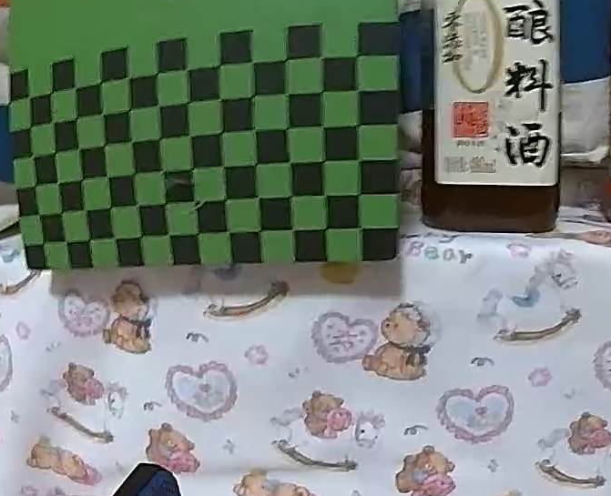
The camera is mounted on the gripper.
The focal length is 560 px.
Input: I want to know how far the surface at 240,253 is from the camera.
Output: 22 cm
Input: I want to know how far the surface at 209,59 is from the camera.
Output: 20 cm
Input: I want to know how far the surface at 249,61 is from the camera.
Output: 20 cm
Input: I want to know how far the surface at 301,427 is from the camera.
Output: 26 cm
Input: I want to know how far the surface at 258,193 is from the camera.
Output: 21 cm
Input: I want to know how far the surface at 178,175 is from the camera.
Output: 22 cm
